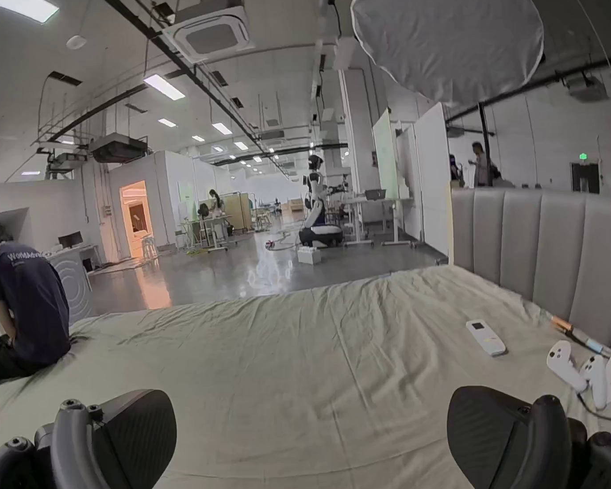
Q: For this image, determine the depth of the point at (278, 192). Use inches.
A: About 272.4 inches.
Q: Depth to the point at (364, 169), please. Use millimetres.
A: About 5620 millimetres.
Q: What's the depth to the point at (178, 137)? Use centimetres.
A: About 669.7 centimetres.
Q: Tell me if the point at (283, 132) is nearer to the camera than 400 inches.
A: Yes.
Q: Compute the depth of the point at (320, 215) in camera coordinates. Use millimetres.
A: About 4260 millimetres.
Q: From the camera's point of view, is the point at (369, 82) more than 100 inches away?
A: Yes.
